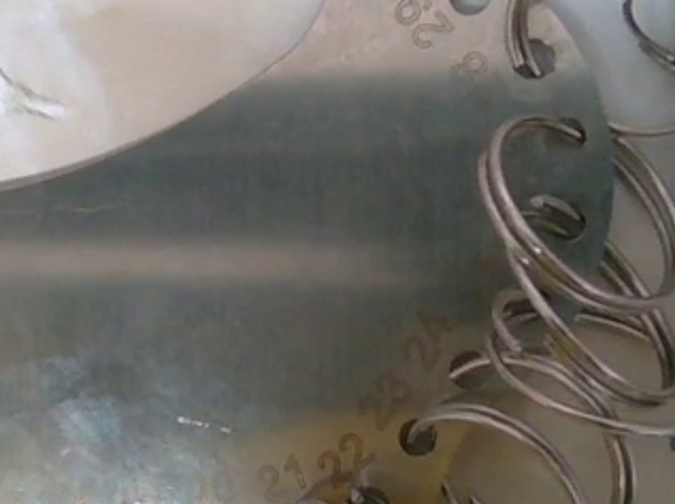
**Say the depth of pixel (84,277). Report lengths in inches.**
Around 4.1 in

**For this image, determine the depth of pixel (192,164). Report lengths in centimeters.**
Around 10.0 cm

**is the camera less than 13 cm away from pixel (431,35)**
Yes

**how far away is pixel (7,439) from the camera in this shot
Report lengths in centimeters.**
Around 10.6 cm

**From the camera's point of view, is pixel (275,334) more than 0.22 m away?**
No

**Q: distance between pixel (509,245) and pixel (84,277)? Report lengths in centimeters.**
Around 5.2 cm

